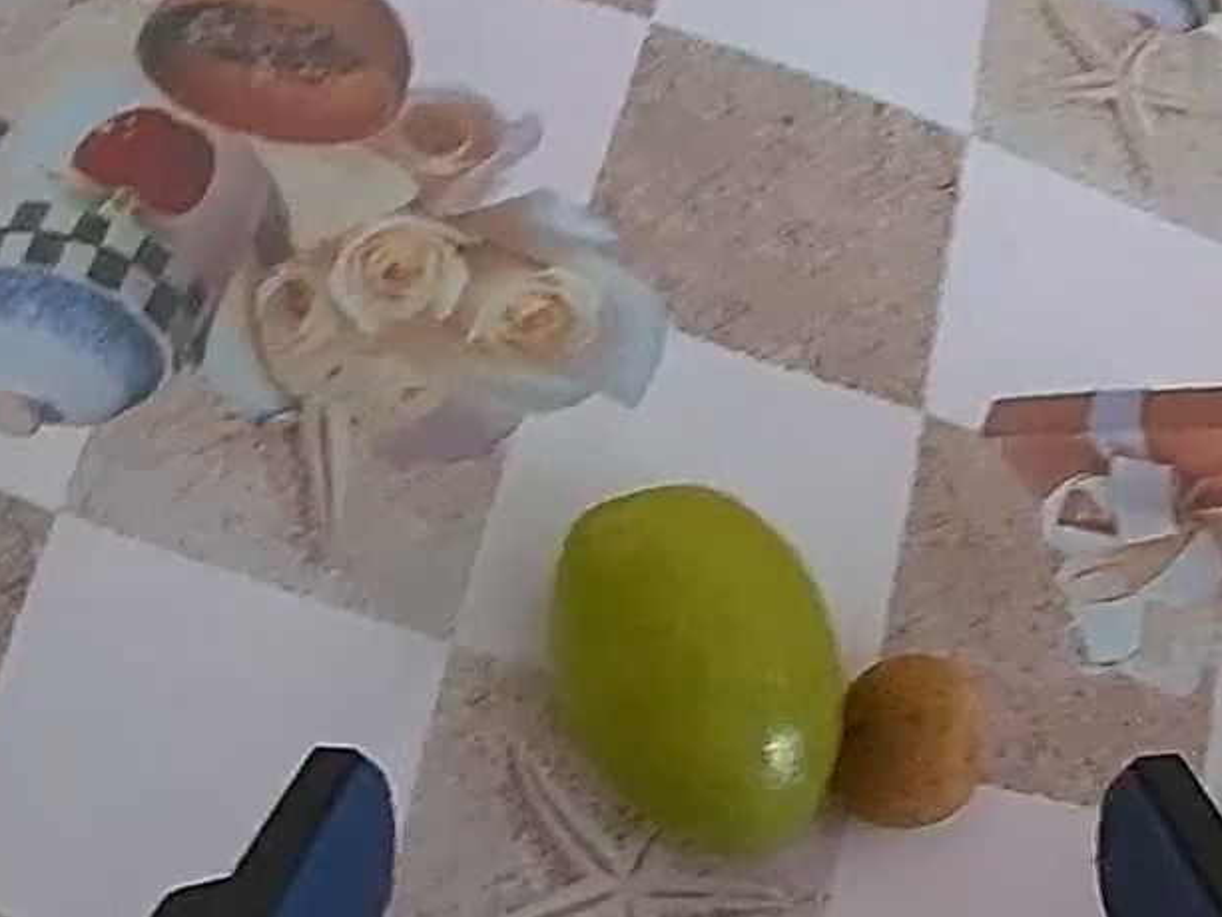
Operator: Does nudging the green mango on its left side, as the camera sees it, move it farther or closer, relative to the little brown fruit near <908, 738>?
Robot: closer
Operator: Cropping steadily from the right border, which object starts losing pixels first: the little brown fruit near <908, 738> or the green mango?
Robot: the little brown fruit
